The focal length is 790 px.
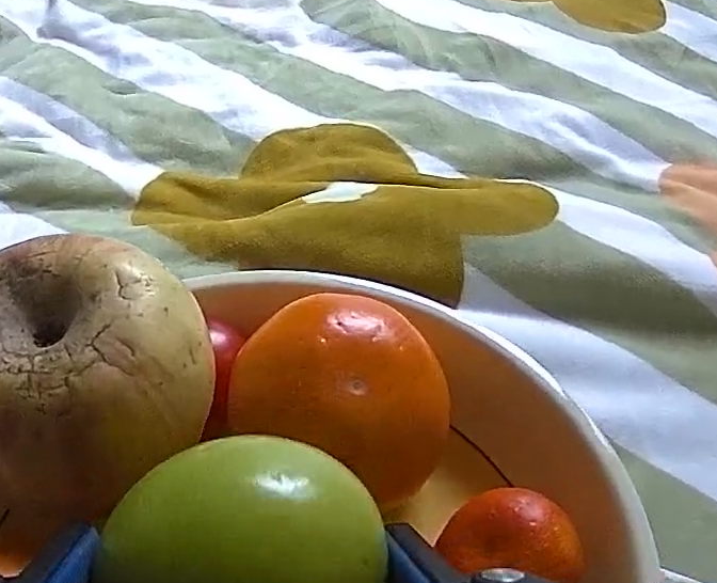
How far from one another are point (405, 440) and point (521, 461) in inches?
1.73

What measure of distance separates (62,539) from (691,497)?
1.395ft

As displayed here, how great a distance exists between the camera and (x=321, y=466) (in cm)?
12.4

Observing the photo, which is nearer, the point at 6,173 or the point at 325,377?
the point at 325,377

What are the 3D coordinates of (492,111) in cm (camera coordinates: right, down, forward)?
(12.4, -16.3, 70.6)

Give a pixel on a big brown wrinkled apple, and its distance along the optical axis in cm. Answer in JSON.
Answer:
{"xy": [62, 367], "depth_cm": 15.9}

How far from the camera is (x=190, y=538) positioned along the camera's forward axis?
0.113 metres

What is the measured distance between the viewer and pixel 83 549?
0.379 feet

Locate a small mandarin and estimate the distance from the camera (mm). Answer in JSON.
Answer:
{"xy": [512, 538], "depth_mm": 186}

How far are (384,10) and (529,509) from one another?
724 mm

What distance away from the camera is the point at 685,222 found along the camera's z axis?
0.607 metres

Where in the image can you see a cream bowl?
(574, 399)

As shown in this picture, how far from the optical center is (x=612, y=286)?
537 mm

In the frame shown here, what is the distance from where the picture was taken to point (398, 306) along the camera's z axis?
23.9 centimetres

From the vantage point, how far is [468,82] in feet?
2.392

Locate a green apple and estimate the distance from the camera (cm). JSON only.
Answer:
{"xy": [243, 570], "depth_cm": 11.1}

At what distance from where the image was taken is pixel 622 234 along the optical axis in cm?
56.9

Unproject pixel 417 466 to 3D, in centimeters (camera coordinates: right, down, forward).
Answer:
(1.6, 4.4, 20.2)

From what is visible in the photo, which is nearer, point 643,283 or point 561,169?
point 643,283

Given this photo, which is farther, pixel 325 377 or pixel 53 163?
pixel 53 163

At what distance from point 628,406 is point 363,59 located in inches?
17.43
